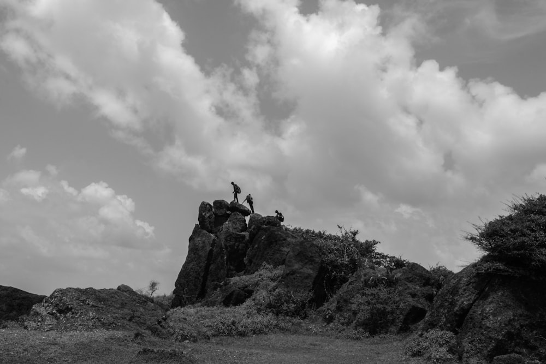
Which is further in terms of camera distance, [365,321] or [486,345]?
[365,321]

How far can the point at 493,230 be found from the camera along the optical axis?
19000 millimetres

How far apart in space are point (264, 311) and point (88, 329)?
1244 cm

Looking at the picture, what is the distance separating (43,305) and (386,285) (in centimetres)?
1881

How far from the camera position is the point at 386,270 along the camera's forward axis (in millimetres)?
28766

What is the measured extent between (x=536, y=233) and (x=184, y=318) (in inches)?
737

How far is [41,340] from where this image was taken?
16.5 m

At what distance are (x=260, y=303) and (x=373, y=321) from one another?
26.5 feet

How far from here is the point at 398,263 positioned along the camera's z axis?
35.3 metres

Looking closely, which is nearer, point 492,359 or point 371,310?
point 492,359

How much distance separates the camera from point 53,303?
21.0 meters

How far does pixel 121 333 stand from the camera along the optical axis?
18.6m

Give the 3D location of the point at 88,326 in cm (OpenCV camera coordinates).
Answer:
(-809, 635, 1984)

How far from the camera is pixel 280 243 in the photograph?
38.4 meters

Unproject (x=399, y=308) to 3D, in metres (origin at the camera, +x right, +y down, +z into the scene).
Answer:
(7.04, 7.05, 25.17)

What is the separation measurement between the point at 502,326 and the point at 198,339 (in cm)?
1330

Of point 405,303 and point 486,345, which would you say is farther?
point 405,303

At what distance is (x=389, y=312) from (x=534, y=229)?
9665 millimetres

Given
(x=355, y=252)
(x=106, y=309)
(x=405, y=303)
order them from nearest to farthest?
(x=106, y=309) < (x=405, y=303) < (x=355, y=252)

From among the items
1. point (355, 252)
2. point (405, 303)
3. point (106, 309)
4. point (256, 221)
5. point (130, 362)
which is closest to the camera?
point (130, 362)

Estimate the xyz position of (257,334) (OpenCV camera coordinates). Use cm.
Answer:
(-86, 868, 2575)

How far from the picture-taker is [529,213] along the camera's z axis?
19609mm

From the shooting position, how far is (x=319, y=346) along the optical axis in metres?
22.3
